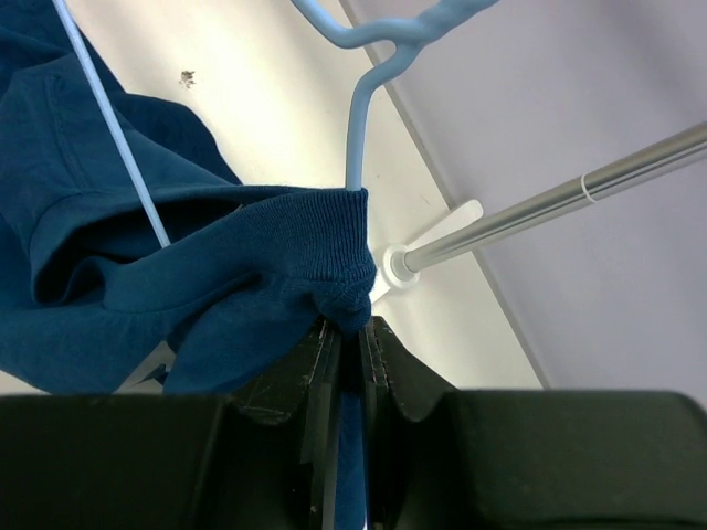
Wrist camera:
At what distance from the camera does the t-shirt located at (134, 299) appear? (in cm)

17.4

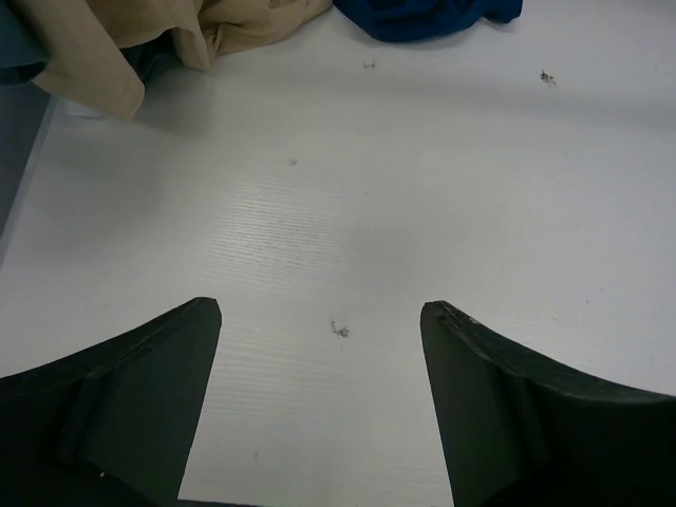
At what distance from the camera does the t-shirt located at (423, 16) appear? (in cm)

41.4

